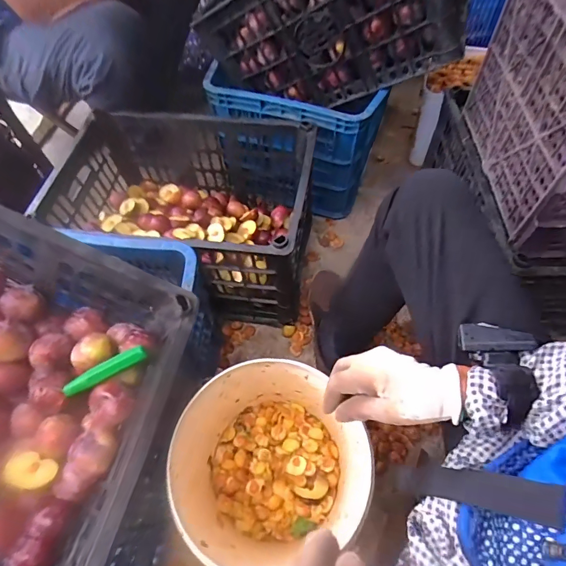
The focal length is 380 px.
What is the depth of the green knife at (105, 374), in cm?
47.7
